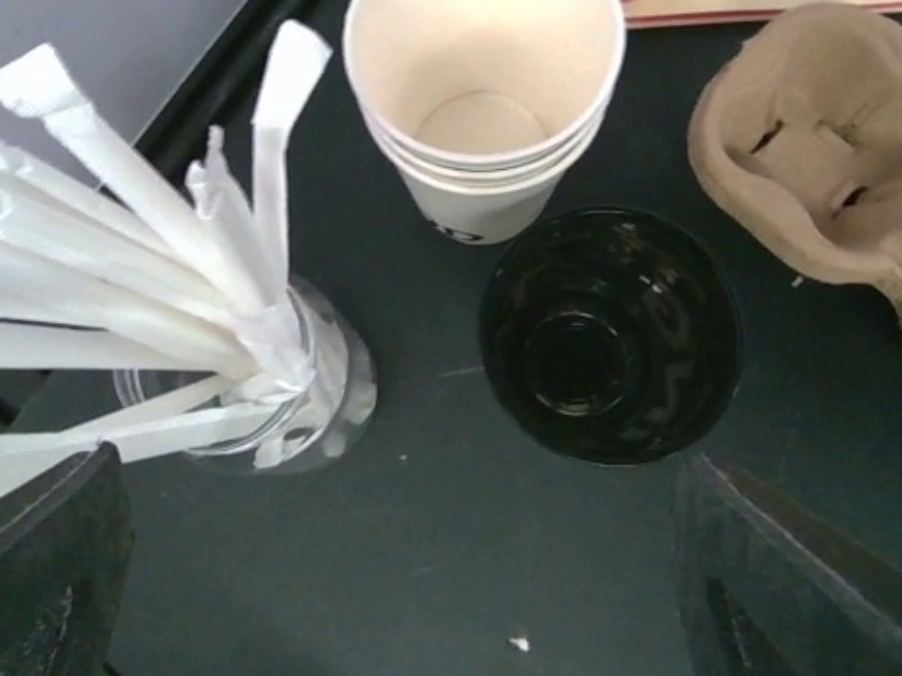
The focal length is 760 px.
Operator: is the cup at pixel 482,30 left of the jaws
Return a boolean.
Robot: False
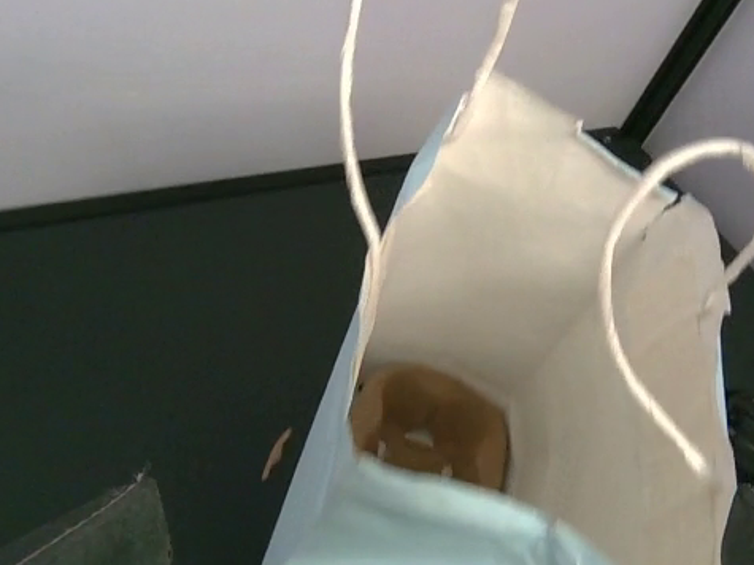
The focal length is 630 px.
Operator: is the bag at pixel 527,265 left of the jaws
Return a boolean.
Robot: False
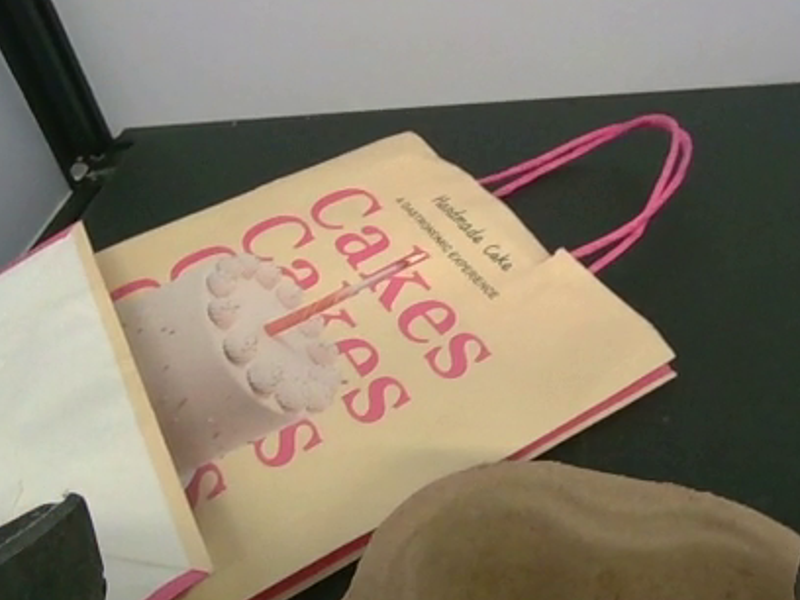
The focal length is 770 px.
Operator: is the bag at pixel 493,348 left of the jaws
Return a boolean.
Robot: False
